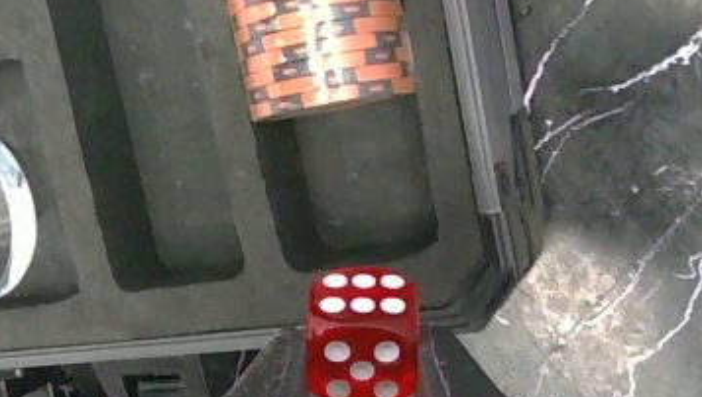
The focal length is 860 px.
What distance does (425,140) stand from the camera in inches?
7.62

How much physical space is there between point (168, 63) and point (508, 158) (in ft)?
0.32

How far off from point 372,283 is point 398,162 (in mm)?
79

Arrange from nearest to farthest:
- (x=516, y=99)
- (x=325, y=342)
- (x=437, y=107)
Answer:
(x=325, y=342) → (x=437, y=107) → (x=516, y=99)

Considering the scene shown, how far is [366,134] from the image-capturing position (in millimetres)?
221

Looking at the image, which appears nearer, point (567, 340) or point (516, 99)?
point (516, 99)

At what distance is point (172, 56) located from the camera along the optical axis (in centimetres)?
23.7

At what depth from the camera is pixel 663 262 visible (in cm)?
22.8

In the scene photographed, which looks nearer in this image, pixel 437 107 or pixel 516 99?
pixel 437 107

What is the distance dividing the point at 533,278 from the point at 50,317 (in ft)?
0.45

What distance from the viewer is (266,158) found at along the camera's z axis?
0.691 feet

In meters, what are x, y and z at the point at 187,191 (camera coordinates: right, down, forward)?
(-0.046, -0.002, 0.242)

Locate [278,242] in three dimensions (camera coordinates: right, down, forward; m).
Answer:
(-0.018, 0.011, 0.210)

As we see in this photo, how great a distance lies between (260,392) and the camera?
10.5cm

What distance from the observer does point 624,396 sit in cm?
23.8

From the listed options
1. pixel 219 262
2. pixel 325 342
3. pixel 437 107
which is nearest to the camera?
pixel 325 342

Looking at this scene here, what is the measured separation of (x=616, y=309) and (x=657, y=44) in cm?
7.3

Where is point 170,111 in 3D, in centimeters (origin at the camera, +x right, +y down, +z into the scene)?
(-5.0, -2.4, 24.0)

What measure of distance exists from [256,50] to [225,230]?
0.07 meters

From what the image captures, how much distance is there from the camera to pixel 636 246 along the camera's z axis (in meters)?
0.23

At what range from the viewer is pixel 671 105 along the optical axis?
0.723ft

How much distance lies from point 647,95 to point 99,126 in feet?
0.48
